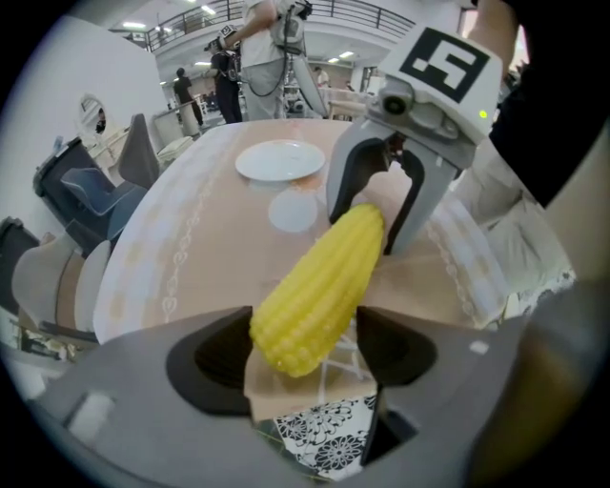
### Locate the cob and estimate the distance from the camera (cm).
(x=320, y=290), 9.5 cm

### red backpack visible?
No.

